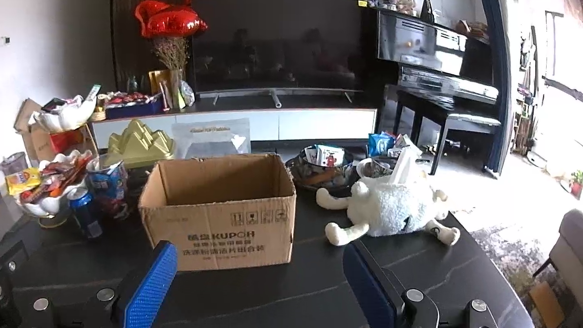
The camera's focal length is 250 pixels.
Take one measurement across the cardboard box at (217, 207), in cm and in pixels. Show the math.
Physical span ≈ 20.4 cm
Edge pixels: (213, 157), (222, 268)
Span in the image = sqrt((222 - 213)^2 + (268 - 157)^2) = 111 px
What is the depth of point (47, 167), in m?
0.543
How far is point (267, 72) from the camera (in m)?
1.662
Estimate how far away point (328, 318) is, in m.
0.326
